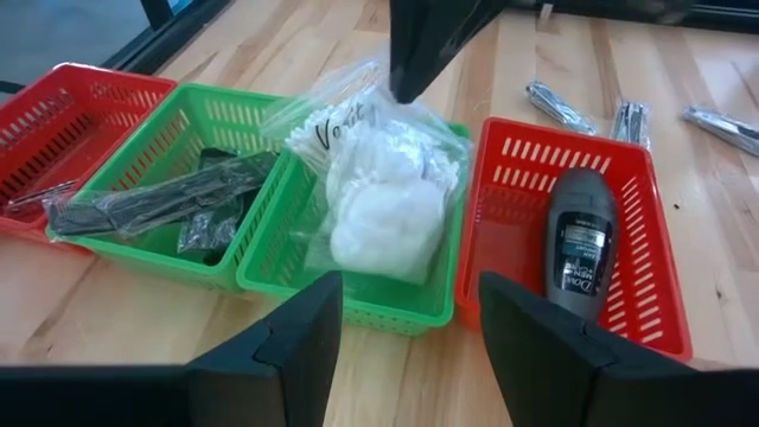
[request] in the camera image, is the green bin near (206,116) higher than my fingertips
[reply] Yes.
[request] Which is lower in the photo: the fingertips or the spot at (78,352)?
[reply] The spot at (78,352) is lower in the photo.
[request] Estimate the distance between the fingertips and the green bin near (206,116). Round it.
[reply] 28 centimeters away.
